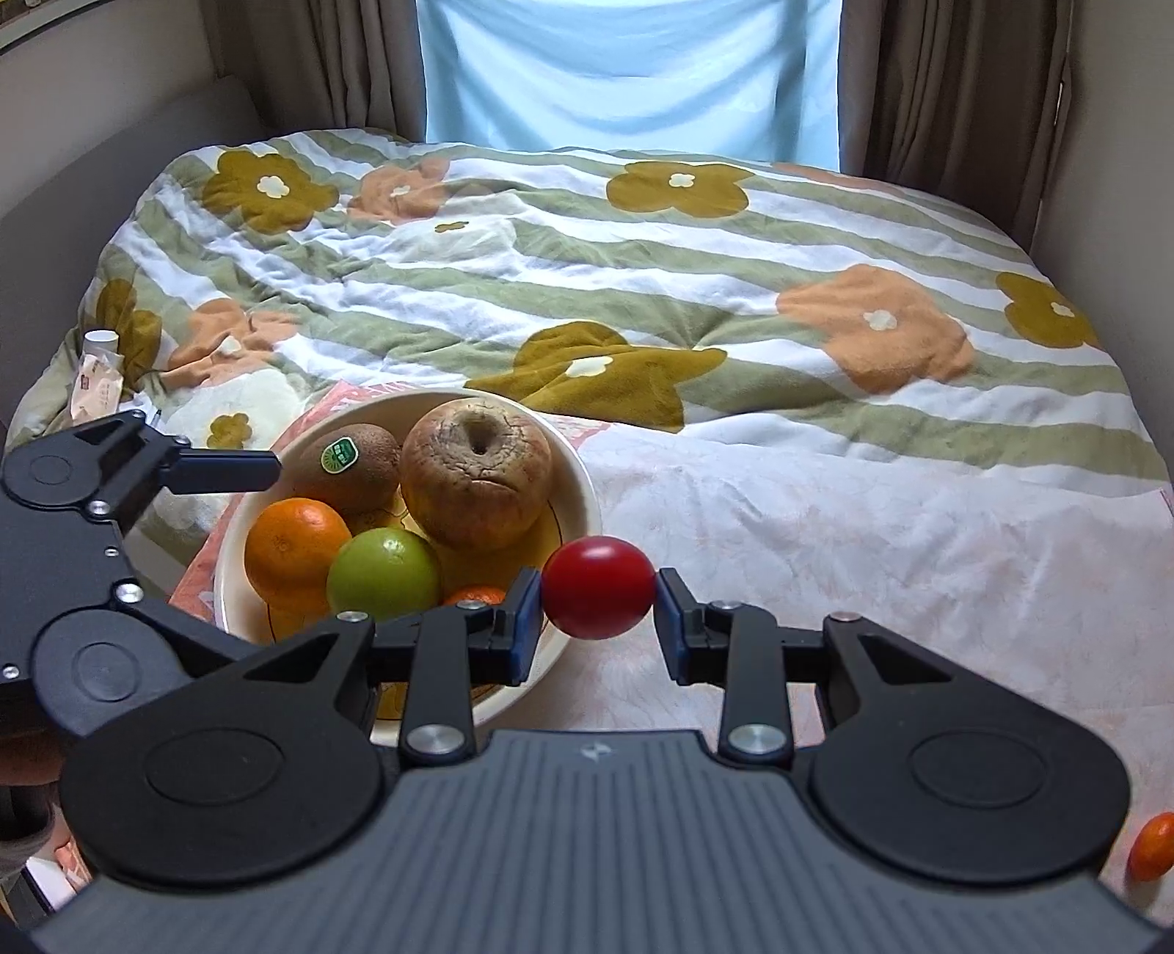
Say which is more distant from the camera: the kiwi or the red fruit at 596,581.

kiwi

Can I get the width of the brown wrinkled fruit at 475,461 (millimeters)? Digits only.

69

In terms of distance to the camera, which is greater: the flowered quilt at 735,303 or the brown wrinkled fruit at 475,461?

flowered quilt

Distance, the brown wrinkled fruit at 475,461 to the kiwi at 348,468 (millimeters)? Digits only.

84

